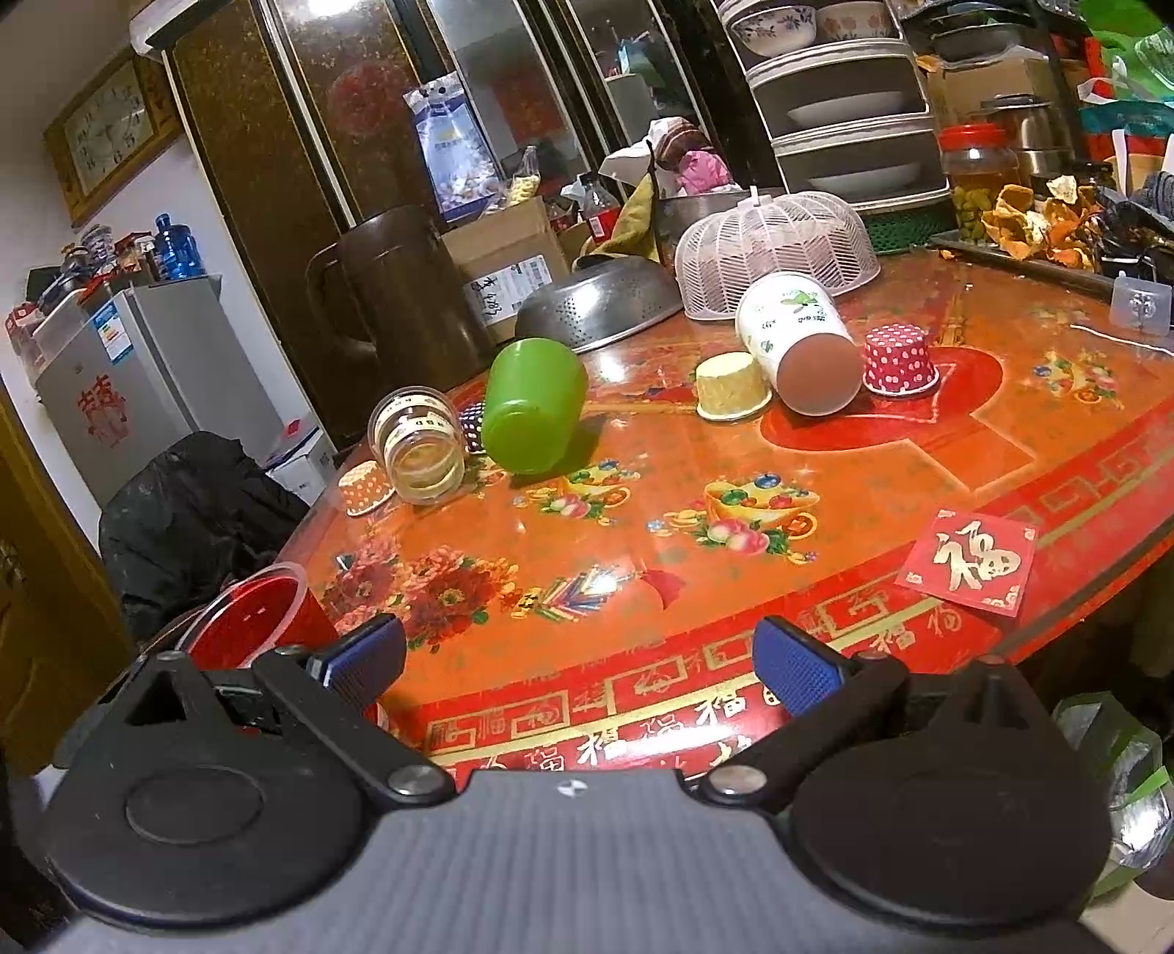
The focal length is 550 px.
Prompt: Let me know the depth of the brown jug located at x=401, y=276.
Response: 65.0 cm

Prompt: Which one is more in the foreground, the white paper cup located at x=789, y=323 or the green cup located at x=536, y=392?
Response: the white paper cup

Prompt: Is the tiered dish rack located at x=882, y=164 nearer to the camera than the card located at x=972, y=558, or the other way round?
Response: the card

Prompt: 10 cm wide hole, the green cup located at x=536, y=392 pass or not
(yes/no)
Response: yes

